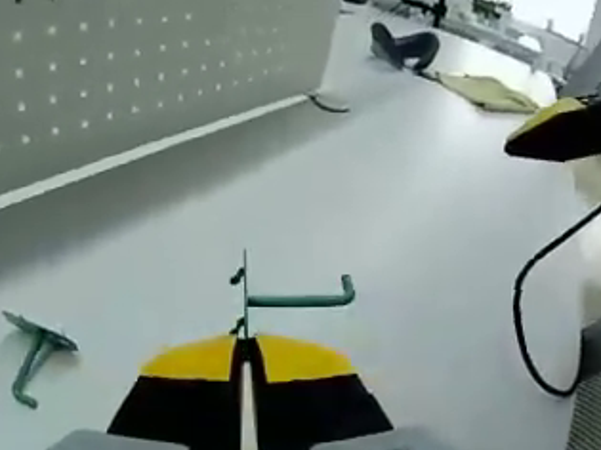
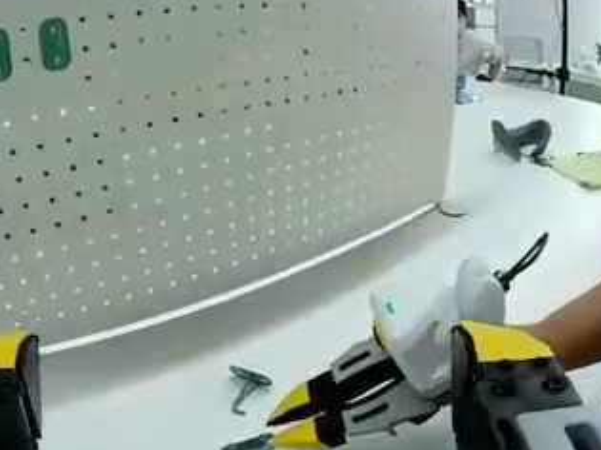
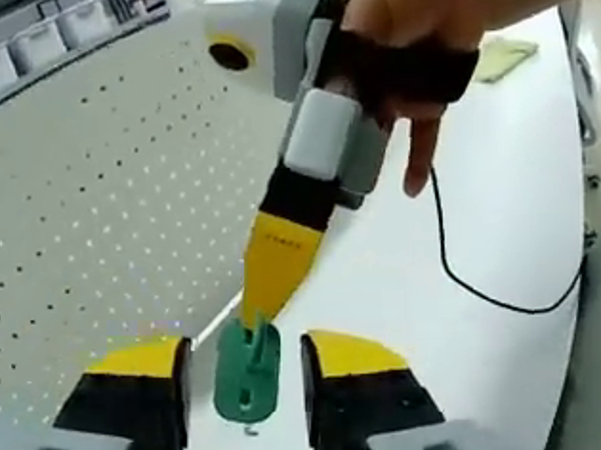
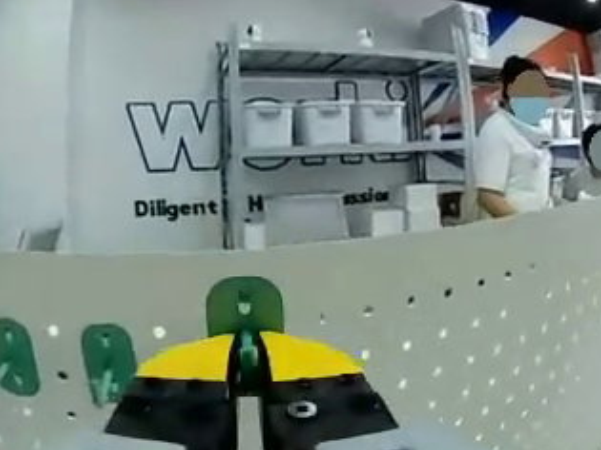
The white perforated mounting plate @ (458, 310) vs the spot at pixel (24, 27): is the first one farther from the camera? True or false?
False.
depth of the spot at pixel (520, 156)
Roughly 139.1 cm.
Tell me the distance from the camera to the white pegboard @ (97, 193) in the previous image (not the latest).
37.9 cm, roughly.
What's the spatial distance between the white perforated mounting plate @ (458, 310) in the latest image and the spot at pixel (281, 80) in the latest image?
Roughly 257.9 cm.
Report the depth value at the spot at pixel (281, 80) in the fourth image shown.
It's about 258.7 cm away.
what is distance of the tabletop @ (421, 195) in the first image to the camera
Roughly 40.3 cm.
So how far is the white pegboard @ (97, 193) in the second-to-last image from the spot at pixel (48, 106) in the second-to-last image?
They're about 10.5 cm apart.
